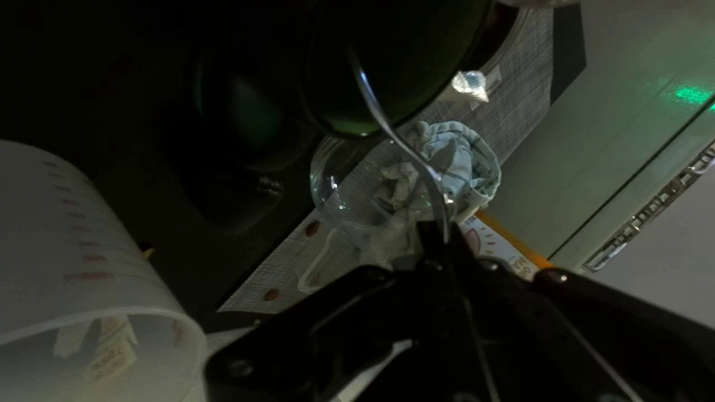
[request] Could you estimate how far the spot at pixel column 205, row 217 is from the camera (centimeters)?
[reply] 24.8 centimeters
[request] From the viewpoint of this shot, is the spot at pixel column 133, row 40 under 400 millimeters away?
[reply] yes
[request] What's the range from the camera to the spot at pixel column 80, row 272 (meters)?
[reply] 0.133 meters
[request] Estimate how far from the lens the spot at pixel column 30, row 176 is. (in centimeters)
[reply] 16.3 centimeters
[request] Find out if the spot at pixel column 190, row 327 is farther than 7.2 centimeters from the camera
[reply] yes
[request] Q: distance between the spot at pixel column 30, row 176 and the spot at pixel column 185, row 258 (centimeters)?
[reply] 15.7 centimeters
